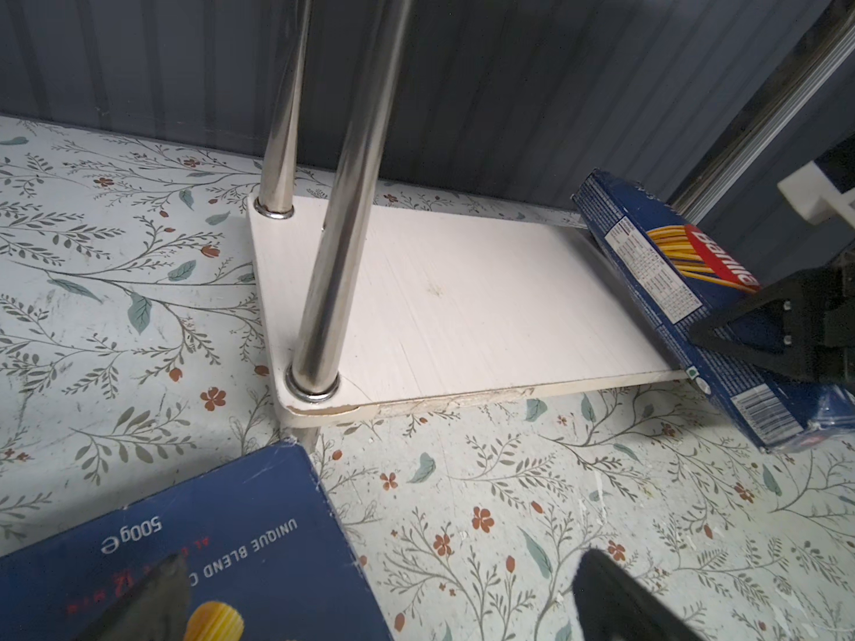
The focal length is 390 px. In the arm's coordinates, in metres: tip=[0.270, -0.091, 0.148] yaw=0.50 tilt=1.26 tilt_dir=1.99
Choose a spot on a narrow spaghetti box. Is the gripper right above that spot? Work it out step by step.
Narrow spaghetti box: at (682, 274)
Going straight down, the gripper lands at: (331, 637)
Error right in the picture ≈ 0.261 m
Error up in the picture ≈ 0.234 m
Picture right, in the arm's axes = (cos(yaw), sin(yaw)) = (cos(0.50), sin(0.50)) = (0.878, 0.479)
Picture up, in the arm's axes = (-sin(yaw), cos(yaw)) = (-0.479, 0.878)
Move = error right × picture right + error up × picture up = 0.261 × (0.878, 0.479) + 0.234 × (-0.479, 0.878) = (0.117, 0.330) m
Goal = tip + move = (0.270, -0.091) + (0.117, 0.330) = (0.387, 0.239) m
Distance to move = √(0.117² + 0.330²) = 0.350 m
Lined up (within 0.02 m)? 0.350 ≥ 0.02, so no
